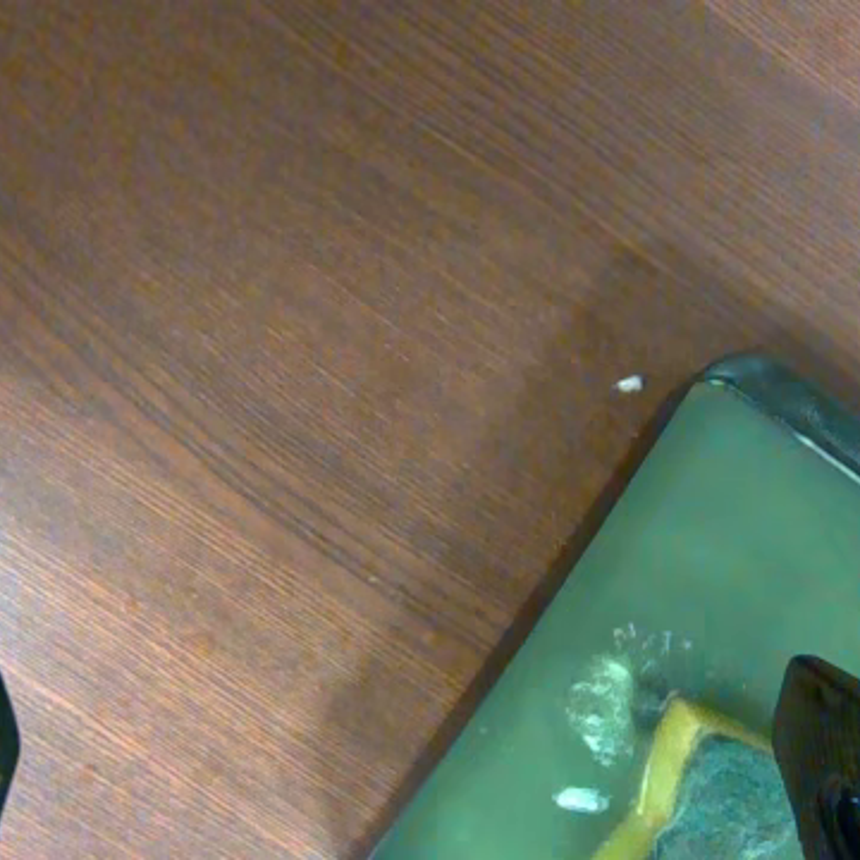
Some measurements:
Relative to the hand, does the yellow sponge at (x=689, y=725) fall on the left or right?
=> Right
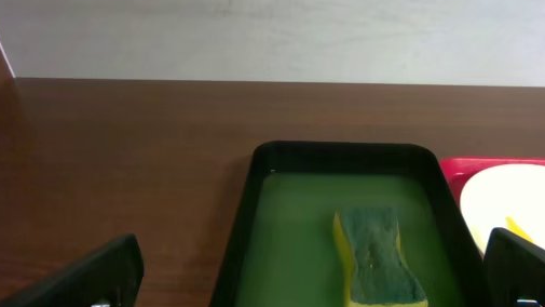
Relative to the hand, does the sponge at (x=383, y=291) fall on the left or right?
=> Right
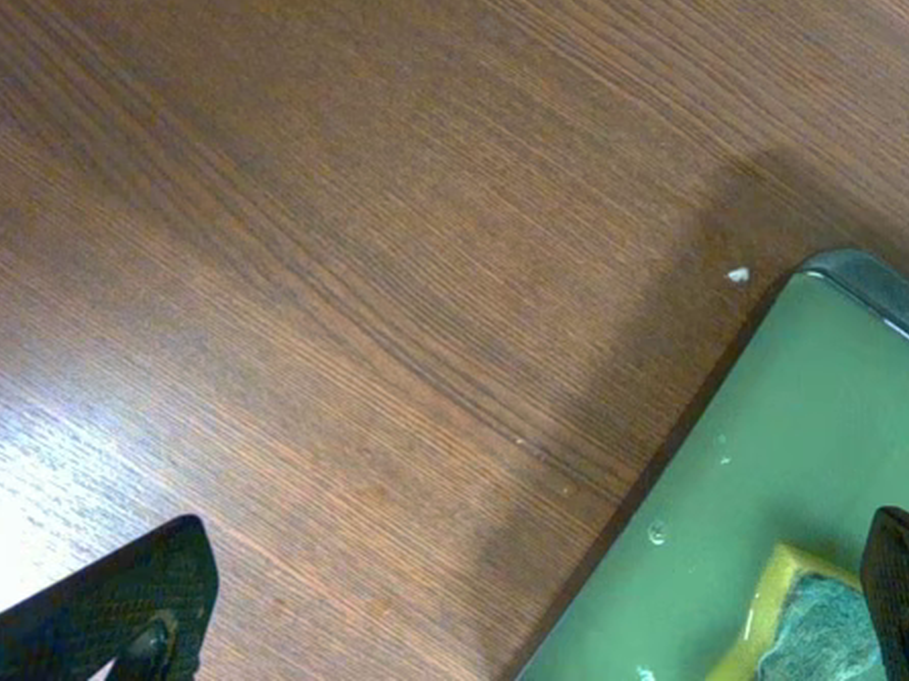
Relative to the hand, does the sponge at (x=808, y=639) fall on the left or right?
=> Right
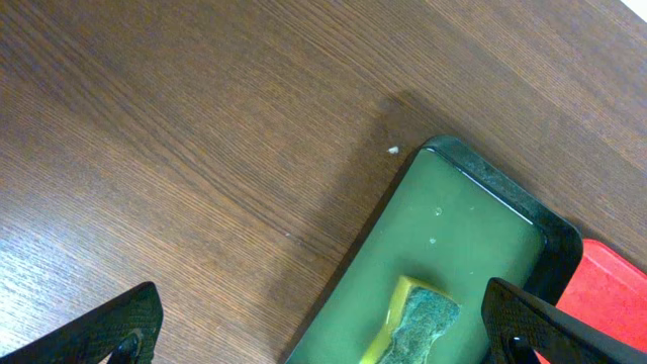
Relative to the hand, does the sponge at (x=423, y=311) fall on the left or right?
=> Right
